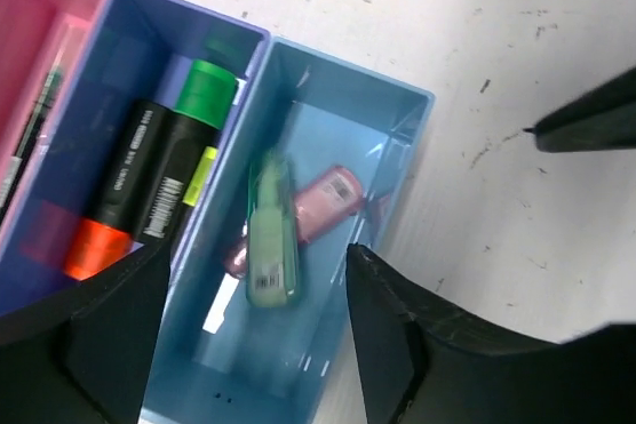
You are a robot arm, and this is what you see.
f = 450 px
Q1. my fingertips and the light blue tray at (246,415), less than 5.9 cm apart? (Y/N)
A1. N

